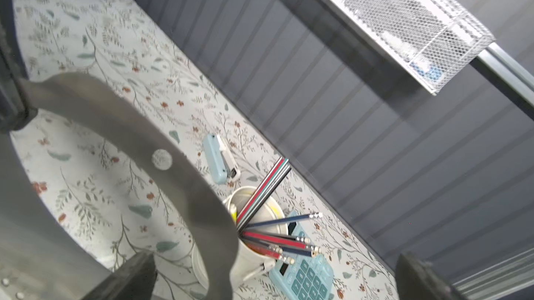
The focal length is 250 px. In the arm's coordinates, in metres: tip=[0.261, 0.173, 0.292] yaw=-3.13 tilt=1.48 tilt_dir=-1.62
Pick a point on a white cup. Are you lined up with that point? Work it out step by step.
White cup: at (249, 261)
Going straight down, the gripper lands: below the picture
Error right in the picture ≈ 0.089 m
Error up in the picture ≈ 0.116 m
Picture right, in the arm's axes = (cos(yaw), sin(yaw)) = (cos(-3.13), sin(-3.13)) = (-1.000, -0.012)
Picture up, in the arm's axes = (-sin(yaw), cos(yaw)) = (0.012, -1.000)
Move = error right · picture right + error up · picture up = 0.089 · (-1.000, -0.012) + 0.116 · (0.012, -1.000) = (-0.088, -0.117) m
Target = tip + move = (0.261, 0.173) + (-0.088, -0.117) = (0.173, 0.056) m
Length of the move = √((-0.088)² + (-0.117)²) = 0.146 m
Lined up (within 0.02 m)? 0.146 ≥ 0.02, so no
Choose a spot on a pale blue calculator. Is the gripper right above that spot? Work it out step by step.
Pale blue calculator: at (305, 279)
Going straight down, the gripper lands: below the picture
Error right in the picture ≈ 0.244 m
Error up in the picture ≈ 0.170 m
Picture right, in the arm's axes = (cos(yaw), sin(yaw)) = (cos(-3.13), sin(-3.13)) = (-1.000, -0.012)
Picture up, in the arm's axes = (-sin(yaw), cos(yaw)) = (0.012, -1.000)
Move = error right · picture right + error up · picture up = 0.244 · (-1.000, -0.012) + 0.170 · (0.012, -1.000) = (-0.242, -0.173) m
Target = tip + move = (0.261, 0.173) + (-0.242, -0.173) = (0.019, 0.000) m
Length of the move = √((-0.242)² + (-0.173)²) = 0.297 m
Lined up (within 0.02 m)? 0.297 ≥ 0.02, so no
